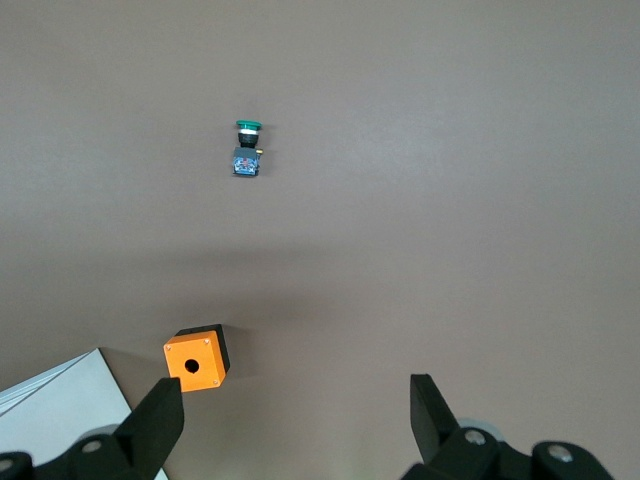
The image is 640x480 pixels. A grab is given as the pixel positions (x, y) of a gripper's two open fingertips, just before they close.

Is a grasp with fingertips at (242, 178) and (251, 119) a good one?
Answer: Yes

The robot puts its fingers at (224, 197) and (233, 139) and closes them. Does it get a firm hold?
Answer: No

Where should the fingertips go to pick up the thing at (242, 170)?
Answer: [[231, 147], [270, 151]]

